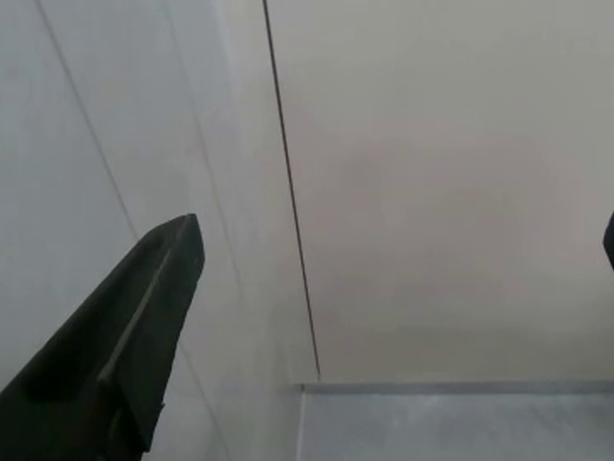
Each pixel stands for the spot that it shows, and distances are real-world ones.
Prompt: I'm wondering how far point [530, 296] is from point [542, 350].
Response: 10.0 cm.

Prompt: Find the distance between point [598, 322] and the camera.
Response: 60.0 cm.

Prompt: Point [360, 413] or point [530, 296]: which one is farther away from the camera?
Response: Point [360, 413].

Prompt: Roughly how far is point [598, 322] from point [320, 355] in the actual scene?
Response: 33.8 cm.

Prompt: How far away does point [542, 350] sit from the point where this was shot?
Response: 63.9 cm.

